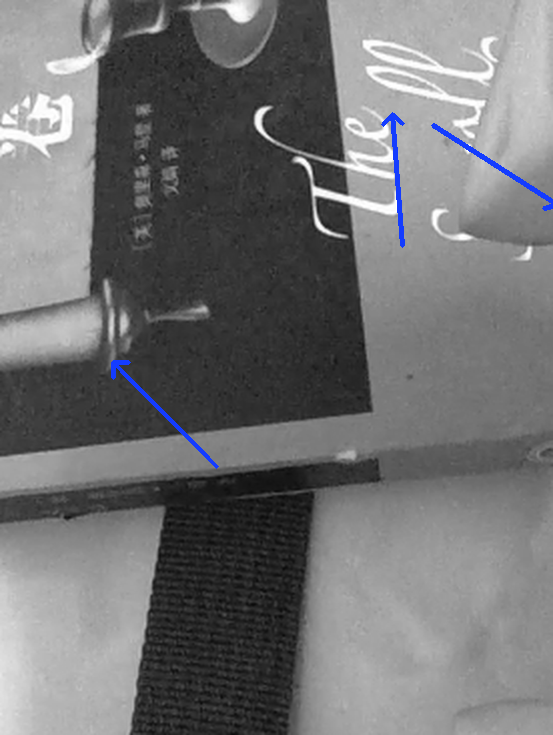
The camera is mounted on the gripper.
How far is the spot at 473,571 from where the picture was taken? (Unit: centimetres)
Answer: 12.1 centimetres
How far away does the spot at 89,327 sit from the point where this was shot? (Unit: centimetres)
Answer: 13.0 centimetres
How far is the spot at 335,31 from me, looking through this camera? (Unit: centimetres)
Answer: 14.6 centimetres
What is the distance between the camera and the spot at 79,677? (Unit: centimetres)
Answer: 12.3 centimetres
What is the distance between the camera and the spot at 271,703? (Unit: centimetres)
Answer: 11.5 centimetres
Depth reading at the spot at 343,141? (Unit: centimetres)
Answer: 13.7 centimetres
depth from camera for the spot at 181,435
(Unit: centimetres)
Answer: 12.0 centimetres
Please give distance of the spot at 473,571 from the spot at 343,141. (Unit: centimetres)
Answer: 7.3 centimetres
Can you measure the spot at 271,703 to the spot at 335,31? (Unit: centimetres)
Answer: 11.4 centimetres
